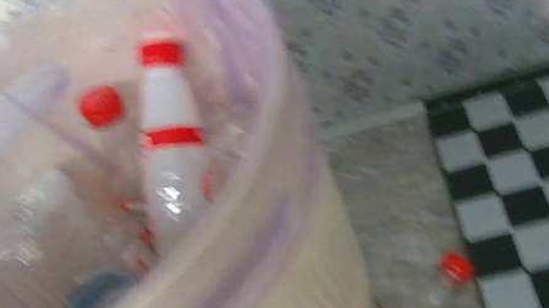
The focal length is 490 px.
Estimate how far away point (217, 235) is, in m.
0.193
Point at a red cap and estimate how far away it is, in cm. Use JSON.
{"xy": [102, 108], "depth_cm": 34.9}
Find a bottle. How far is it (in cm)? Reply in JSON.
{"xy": [176, 155], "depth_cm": 34.5}
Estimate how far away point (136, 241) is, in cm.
38.7
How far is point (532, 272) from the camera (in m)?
0.404
